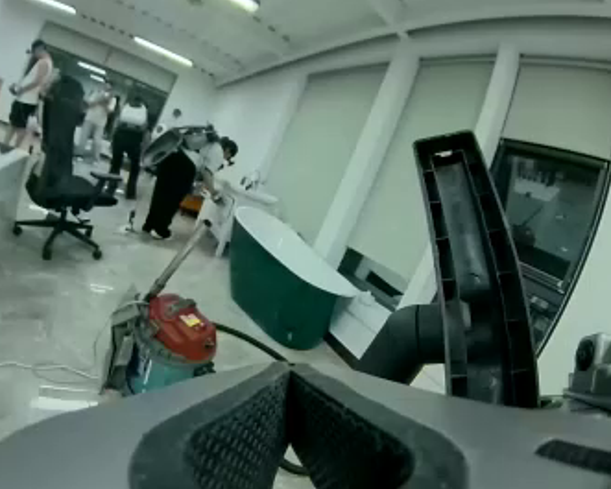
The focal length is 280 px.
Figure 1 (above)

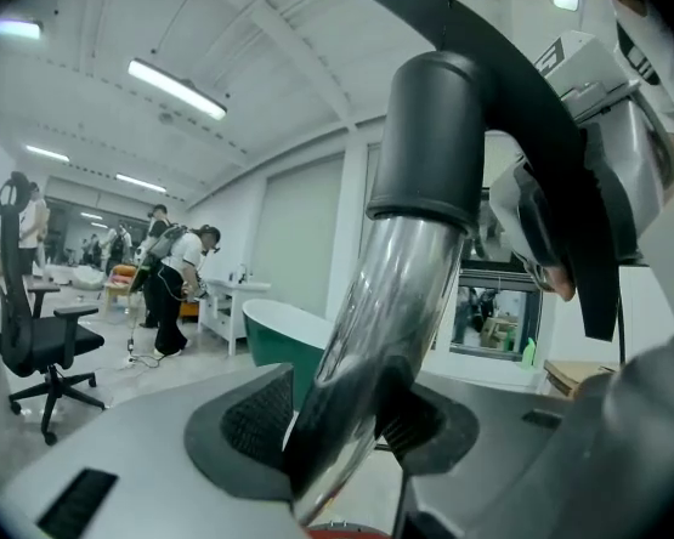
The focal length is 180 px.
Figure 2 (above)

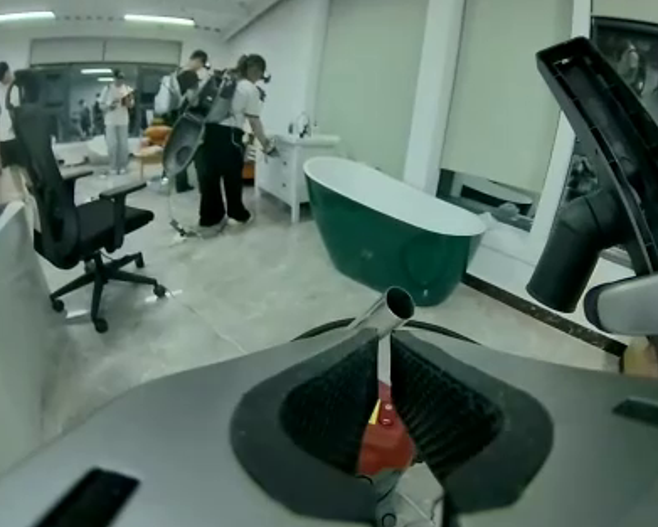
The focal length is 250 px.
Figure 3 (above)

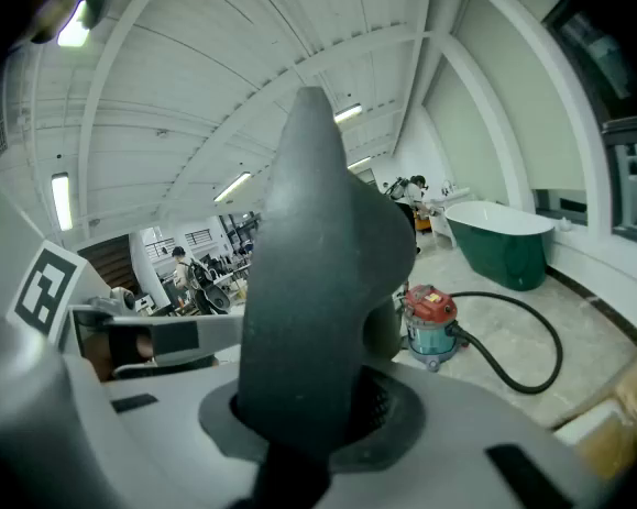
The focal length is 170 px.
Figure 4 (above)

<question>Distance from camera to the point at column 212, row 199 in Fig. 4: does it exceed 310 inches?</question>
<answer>no</answer>
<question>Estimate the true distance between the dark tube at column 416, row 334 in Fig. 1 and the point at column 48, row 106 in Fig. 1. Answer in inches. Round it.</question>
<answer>82 inches</answer>
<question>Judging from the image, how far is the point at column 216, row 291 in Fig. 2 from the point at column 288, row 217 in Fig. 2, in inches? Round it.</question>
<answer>52 inches</answer>
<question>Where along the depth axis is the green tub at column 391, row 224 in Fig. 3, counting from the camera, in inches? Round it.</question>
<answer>49 inches</answer>
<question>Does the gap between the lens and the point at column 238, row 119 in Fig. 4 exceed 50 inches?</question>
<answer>yes</answer>
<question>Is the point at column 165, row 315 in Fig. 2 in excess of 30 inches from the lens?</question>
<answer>yes</answer>
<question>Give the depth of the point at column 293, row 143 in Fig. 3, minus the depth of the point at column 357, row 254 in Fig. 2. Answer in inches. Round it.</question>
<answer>12 inches</answer>
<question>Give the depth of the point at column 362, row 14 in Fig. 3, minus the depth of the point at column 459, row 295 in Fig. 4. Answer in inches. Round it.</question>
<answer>21 inches</answer>
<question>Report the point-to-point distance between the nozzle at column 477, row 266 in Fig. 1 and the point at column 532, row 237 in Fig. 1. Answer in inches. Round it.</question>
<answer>76 inches</answer>
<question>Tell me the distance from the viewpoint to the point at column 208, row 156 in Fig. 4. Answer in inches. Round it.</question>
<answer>83 inches</answer>
